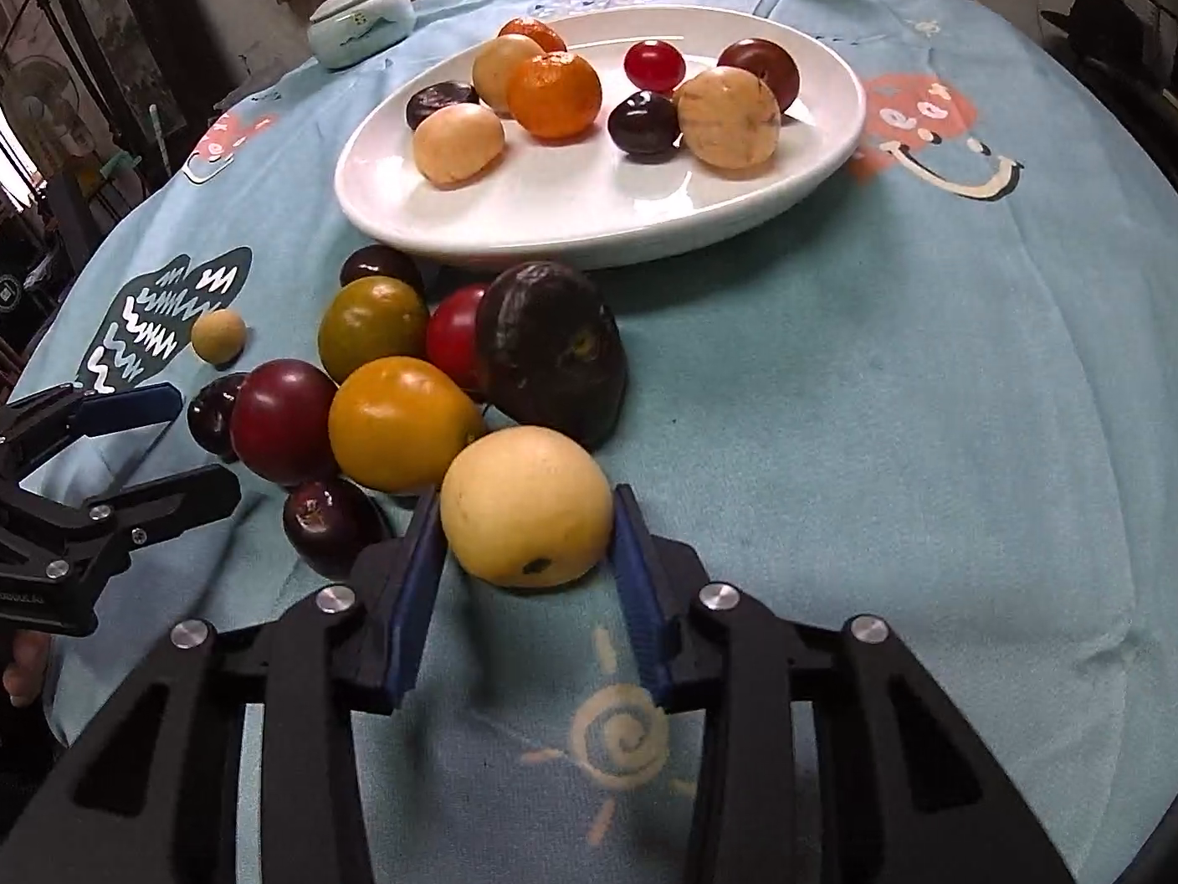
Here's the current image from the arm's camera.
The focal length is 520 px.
Could you tell me the width of the yellow fruit near <524, 506>?
(A) 11.0 cm (B) 3.7 cm (C) 2.1 cm (D) 6.4 cm
(B)
which one closer to camera, the white plate near <580, 203> or the yellow fruit near <524, 506>?
(A) the yellow fruit (B) the white plate
(A)
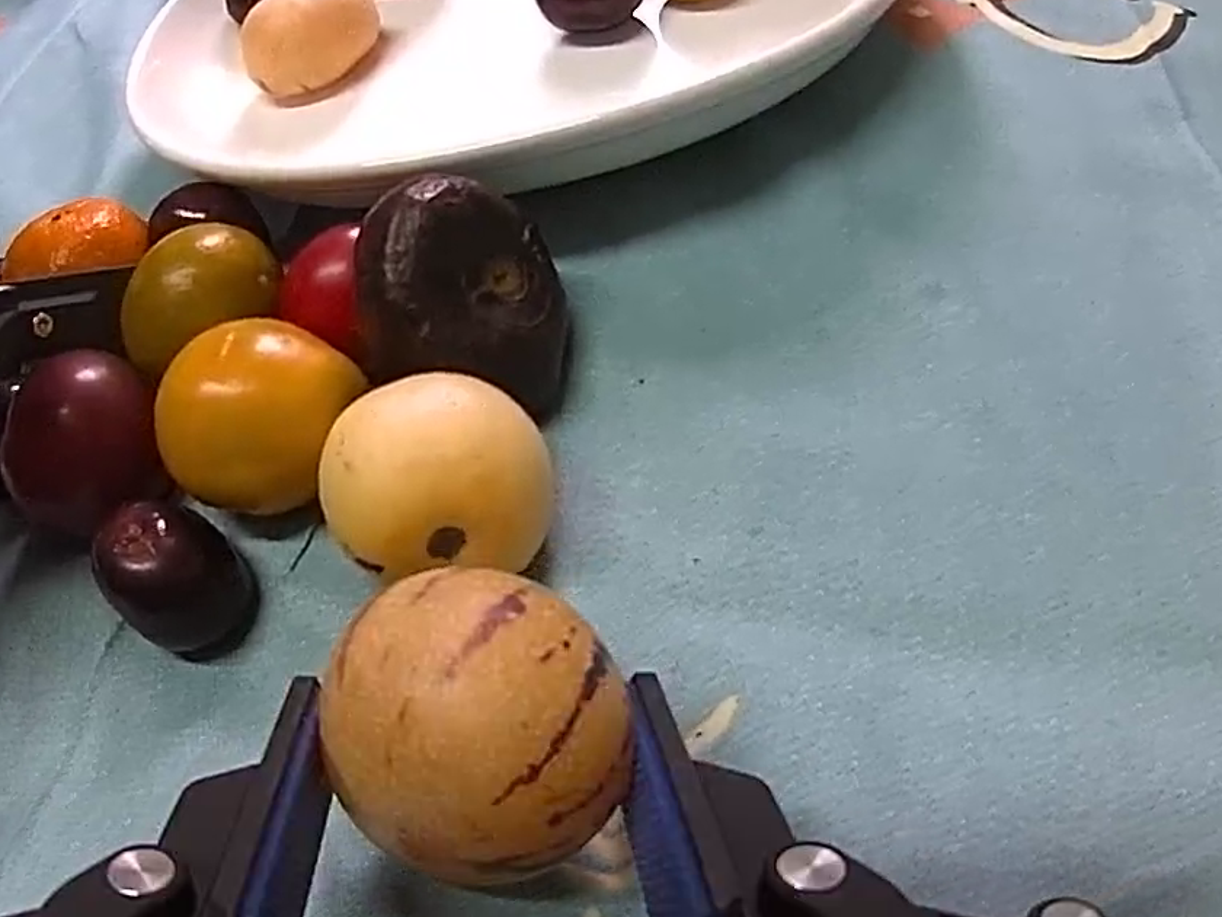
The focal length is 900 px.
Could you tell me the width of the dark plum near <181, 584>?
(A) 6.0 cm (B) 3.3 cm
(B)
which one closer to camera, the white plate near <472, 85> or the yellow fruit near <472, 703>?
(A) the yellow fruit (B) the white plate
(A)
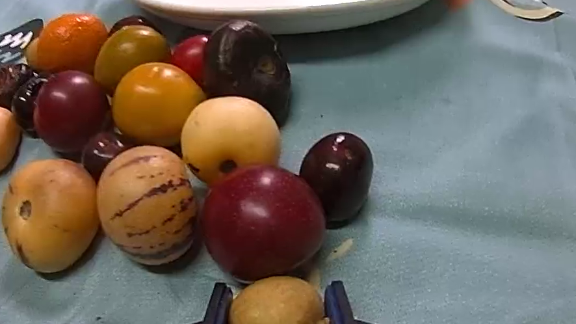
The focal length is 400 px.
Could you tell me the width of the red round fruit near <261, 216>?
(A) 1.9 cm (B) 3.8 cm (C) 14.8 cm (D) 7.5 cm
(B)
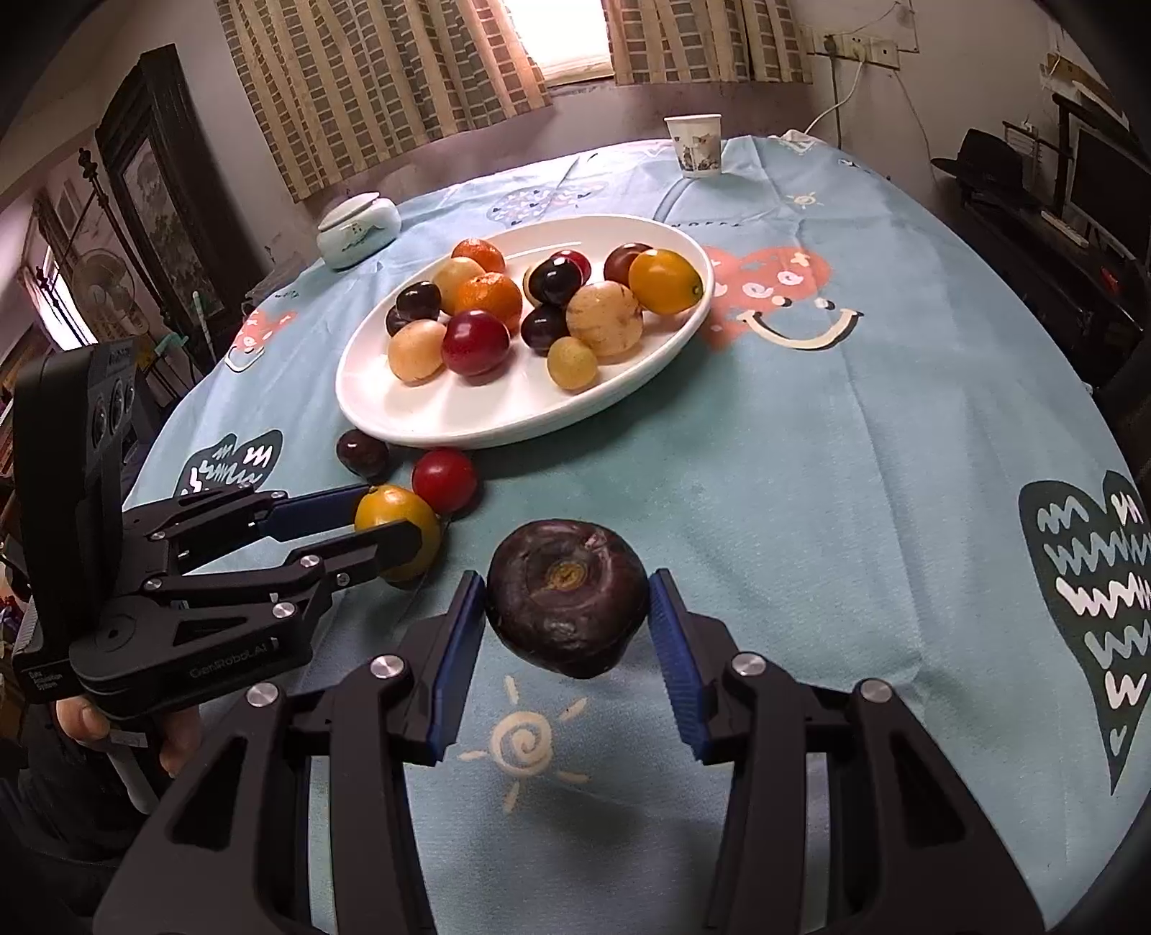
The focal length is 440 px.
Could you tell me the width of the dark purple fruit near <565, 582>?
(A) 4.4 cm (B) 1.0 cm (C) 2.2 cm
(A)
